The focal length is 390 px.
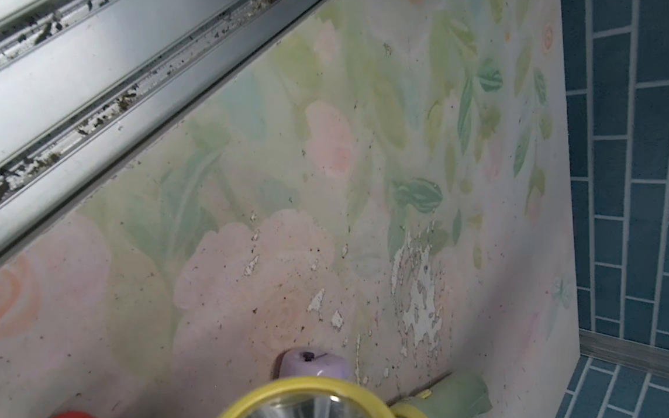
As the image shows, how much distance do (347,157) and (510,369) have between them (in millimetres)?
413

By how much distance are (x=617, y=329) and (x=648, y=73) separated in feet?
1.382

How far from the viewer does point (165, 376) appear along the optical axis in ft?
0.545

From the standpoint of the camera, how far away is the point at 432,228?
1.111 feet

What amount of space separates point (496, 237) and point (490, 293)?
57mm

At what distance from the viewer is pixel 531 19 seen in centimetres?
45.3

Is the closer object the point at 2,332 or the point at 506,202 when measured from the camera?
the point at 2,332

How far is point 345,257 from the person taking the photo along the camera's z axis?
0.259 metres

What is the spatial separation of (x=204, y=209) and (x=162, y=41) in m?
0.067

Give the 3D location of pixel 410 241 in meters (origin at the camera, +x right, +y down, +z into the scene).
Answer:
(0.056, 0.025, 0.315)

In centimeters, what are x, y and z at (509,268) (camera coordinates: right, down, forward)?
(19.4, 6.6, 47.9)

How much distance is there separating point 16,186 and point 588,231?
759 mm

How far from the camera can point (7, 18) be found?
12.2cm

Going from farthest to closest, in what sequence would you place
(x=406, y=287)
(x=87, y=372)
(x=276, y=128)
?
(x=406, y=287), (x=276, y=128), (x=87, y=372)

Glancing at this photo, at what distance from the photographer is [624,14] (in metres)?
0.523

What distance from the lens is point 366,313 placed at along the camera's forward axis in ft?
0.921

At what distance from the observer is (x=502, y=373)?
19.78 inches

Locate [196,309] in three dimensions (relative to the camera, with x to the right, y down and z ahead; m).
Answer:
(-0.066, 0.045, 0.177)

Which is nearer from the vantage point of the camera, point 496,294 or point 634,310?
point 496,294

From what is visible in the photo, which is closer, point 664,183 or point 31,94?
point 31,94

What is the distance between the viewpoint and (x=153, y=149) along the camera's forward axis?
0.159 metres

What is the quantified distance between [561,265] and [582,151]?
0.153 m

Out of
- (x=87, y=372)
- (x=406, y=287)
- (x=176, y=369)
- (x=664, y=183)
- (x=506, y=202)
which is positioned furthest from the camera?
(x=664, y=183)
